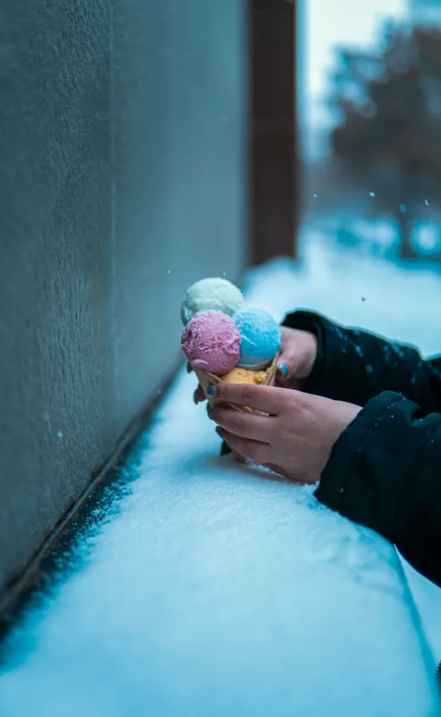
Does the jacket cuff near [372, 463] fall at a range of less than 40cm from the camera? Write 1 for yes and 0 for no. 0
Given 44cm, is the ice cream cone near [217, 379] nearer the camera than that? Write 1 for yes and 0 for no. 0
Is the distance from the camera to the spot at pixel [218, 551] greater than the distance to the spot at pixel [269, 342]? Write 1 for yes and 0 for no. 0
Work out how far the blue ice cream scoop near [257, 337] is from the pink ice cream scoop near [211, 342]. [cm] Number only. 5.3
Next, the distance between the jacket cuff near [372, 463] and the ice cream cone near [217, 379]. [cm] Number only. 18.9
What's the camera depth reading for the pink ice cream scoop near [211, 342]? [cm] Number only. 90.5
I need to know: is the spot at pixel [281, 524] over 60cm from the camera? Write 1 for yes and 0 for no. 1
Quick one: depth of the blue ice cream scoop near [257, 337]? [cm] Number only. 93.0
